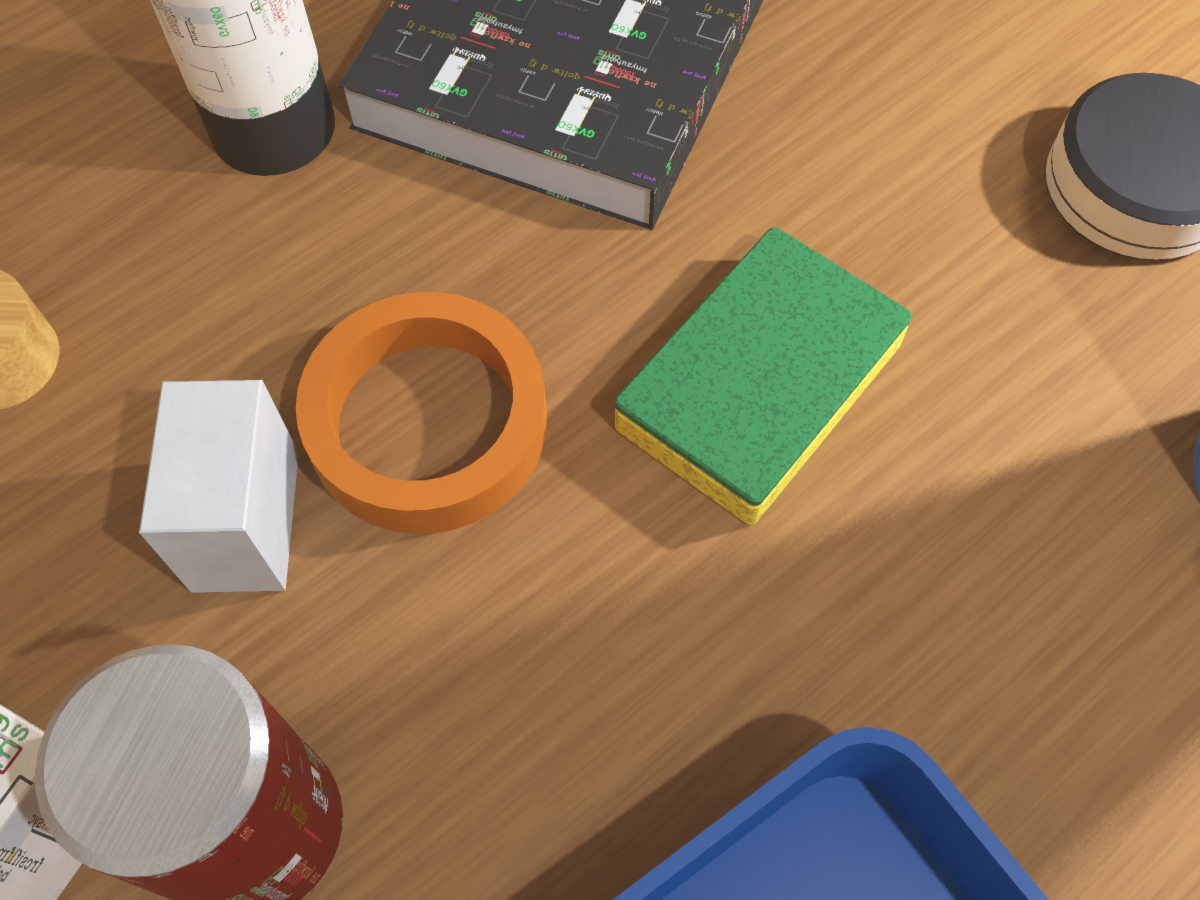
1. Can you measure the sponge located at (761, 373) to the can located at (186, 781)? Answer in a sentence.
That's roughly 27.6 cm.
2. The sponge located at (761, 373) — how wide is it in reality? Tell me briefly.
7.6 cm or so.
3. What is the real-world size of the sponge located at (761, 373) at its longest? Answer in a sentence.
I'd guess 11.5 cm.
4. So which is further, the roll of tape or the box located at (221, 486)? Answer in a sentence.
The roll of tape is the farther one.
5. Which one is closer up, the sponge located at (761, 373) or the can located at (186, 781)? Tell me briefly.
Should be the can.
